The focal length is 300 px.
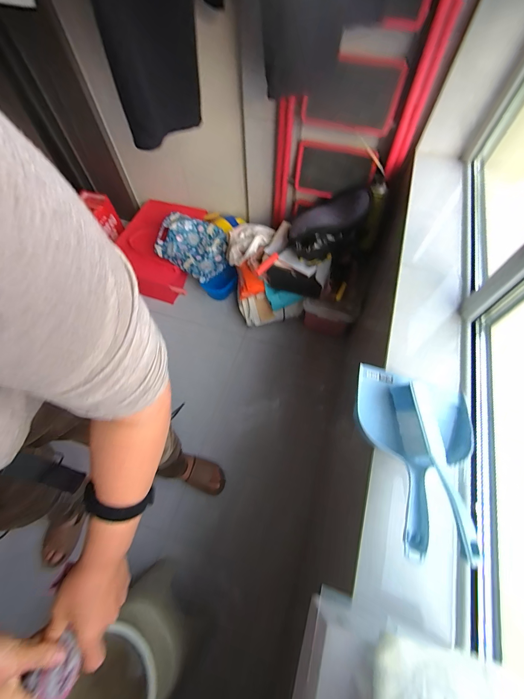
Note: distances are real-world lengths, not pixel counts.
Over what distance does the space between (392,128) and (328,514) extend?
5.324 ft

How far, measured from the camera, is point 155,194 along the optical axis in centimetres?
146.6

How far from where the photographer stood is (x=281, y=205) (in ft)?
4.267

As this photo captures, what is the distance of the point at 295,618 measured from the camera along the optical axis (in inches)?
43.01

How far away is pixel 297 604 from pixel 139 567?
628mm

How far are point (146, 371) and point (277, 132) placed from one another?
113.1 cm

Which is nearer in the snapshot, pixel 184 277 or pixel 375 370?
pixel 375 370

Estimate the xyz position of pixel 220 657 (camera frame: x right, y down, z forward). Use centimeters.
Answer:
(-13.4, 99.1, 97.0)

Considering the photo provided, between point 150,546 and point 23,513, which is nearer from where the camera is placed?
point 23,513

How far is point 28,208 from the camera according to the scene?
0.395 feet

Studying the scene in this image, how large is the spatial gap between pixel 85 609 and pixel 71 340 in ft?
1.158

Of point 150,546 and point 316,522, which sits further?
point 316,522

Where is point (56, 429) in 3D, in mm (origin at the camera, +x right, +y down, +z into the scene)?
(-302, 118, 443)

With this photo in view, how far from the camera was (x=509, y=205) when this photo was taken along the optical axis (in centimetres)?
94.6

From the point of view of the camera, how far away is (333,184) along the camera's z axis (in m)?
1.125

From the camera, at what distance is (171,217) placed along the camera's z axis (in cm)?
134.2

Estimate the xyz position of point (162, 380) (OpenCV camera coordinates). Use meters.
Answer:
(-0.092, 0.029, 0.278)

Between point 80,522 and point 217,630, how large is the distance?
0.597 metres

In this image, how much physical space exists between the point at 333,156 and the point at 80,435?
1.146 meters

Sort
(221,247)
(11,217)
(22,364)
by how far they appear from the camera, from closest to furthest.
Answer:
(11,217), (22,364), (221,247)

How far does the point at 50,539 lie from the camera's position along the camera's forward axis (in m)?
0.980

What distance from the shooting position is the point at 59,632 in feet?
1.153

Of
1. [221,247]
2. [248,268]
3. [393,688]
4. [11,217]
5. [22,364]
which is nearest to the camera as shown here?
[11,217]
